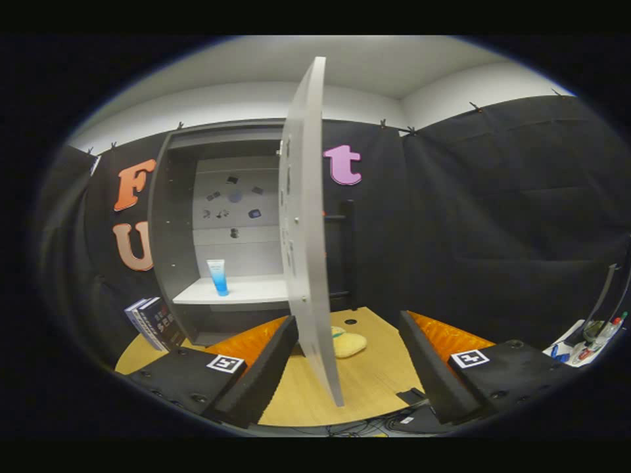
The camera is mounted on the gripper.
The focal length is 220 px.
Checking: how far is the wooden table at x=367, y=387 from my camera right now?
~46.9 cm.
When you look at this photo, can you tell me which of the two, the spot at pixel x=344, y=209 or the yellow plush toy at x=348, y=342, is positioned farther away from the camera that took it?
The spot at pixel x=344, y=209.
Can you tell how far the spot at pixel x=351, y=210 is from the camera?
~108.2 cm.
